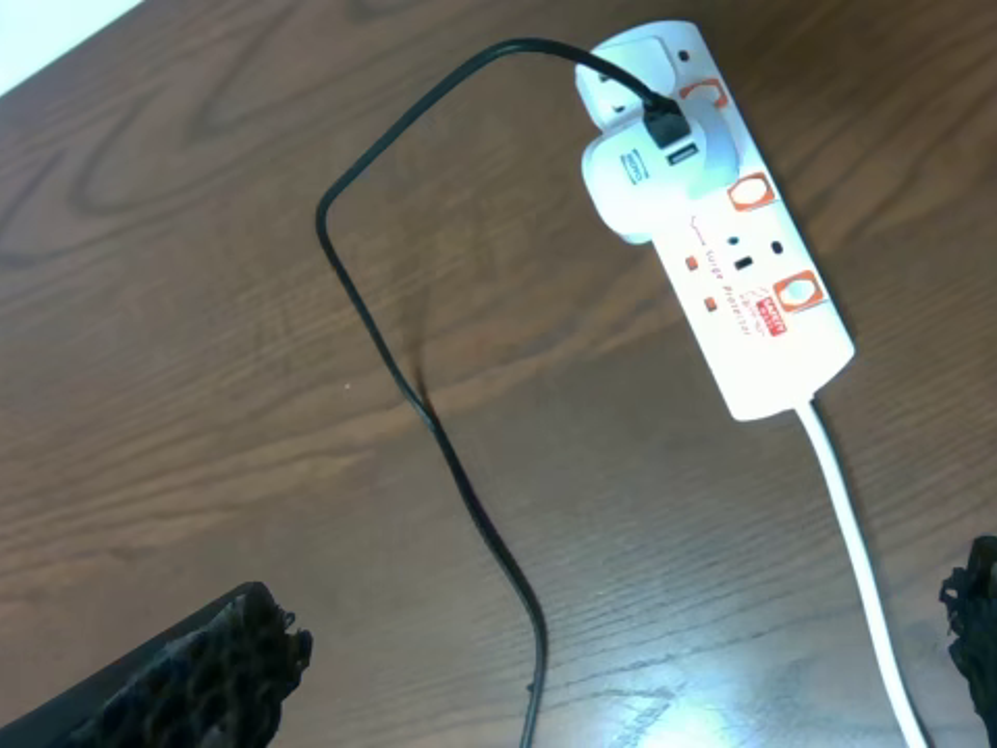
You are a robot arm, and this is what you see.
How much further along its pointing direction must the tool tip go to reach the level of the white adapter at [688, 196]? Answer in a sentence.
Along the tool axis, the white adapter at [688, 196] sits beyond the tool tip by 23.6 centimetres.
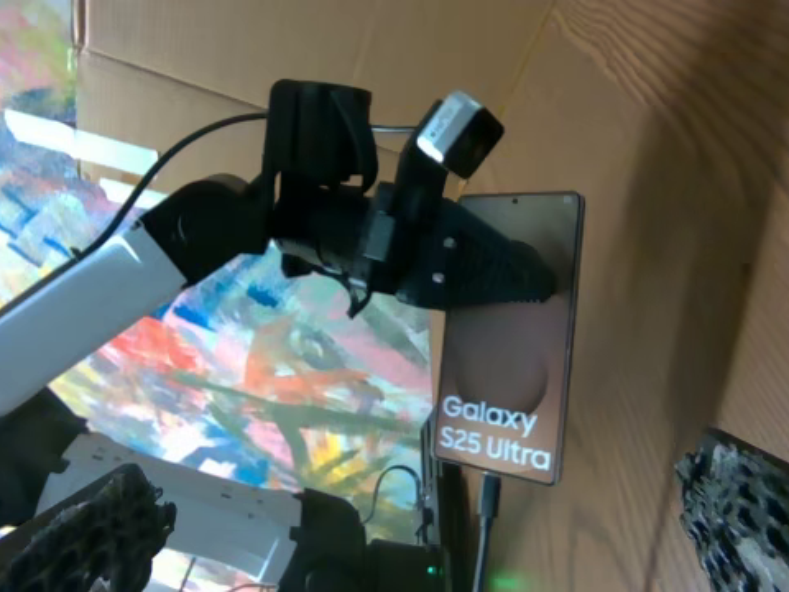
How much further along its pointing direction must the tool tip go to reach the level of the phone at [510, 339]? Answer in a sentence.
Along the tool axis, the phone at [510, 339] sits beyond the tool tip by 19.3 centimetres.
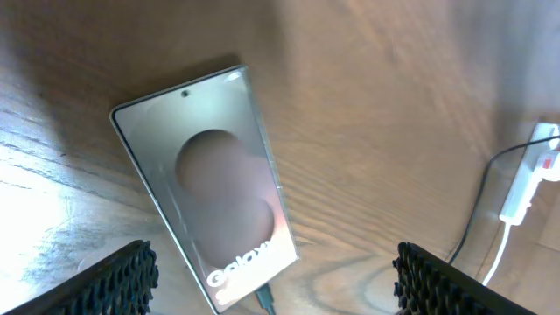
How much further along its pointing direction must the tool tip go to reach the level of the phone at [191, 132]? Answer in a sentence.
Along the tool axis, the phone at [191, 132] sits beyond the tool tip by 8.0 centimetres.
